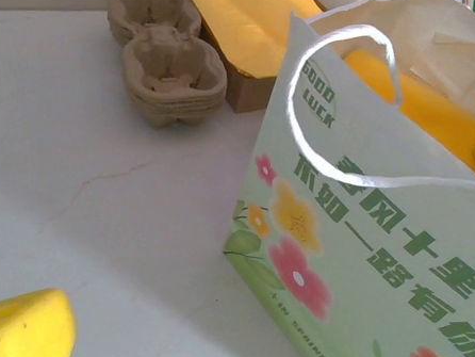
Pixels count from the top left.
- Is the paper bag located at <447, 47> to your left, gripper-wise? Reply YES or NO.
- NO
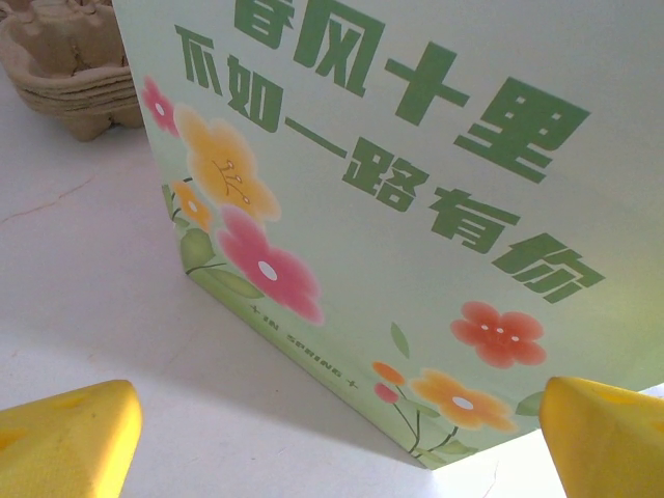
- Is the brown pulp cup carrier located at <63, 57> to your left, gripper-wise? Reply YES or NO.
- YES
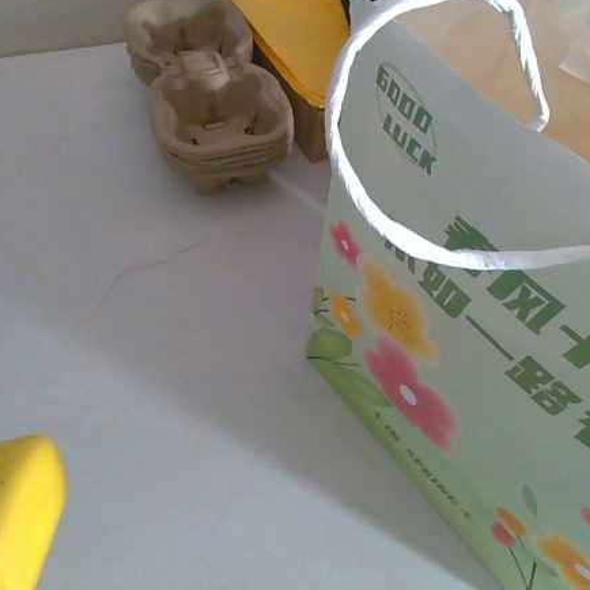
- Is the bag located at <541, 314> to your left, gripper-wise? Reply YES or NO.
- NO
